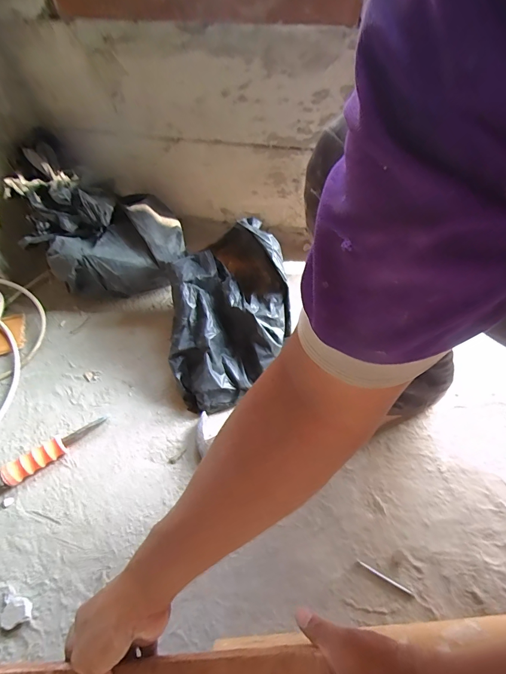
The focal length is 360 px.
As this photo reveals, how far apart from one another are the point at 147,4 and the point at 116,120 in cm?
20.4

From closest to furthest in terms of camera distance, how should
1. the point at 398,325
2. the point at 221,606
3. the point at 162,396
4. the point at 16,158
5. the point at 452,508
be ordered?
the point at 398,325
the point at 221,606
the point at 452,508
the point at 162,396
the point at 16,158

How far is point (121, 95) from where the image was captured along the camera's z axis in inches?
27.48

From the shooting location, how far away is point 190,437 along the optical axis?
57.5cm

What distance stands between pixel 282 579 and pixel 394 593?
143mm

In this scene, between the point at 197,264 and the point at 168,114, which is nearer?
the point at 197,264

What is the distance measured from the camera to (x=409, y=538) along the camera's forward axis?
19.52 inches

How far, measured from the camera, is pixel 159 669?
341mm

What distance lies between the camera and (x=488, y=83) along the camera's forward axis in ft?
0.419

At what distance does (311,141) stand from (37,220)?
0.533 meters

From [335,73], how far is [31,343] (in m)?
0.723

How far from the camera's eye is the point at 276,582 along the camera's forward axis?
46.8 cm

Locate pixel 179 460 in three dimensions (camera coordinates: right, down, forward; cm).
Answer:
(-11.5, 19.2, 55.2)

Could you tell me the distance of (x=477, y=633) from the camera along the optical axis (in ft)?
1.262

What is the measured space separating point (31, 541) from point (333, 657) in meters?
0.408

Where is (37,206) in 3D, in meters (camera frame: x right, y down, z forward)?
(-0.392, -0.238, 0.649)

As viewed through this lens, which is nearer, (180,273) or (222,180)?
(180,273)

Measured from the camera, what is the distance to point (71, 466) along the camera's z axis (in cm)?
55.0

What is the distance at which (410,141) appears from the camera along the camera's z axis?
14.9 cm

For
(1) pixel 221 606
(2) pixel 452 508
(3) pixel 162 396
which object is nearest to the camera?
(1) pixel 221 606

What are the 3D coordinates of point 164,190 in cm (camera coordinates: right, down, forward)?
(-20.3, -33.5, 81.5)

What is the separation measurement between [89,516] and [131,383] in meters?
0.217

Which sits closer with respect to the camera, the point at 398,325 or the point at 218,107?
the point at 398,325
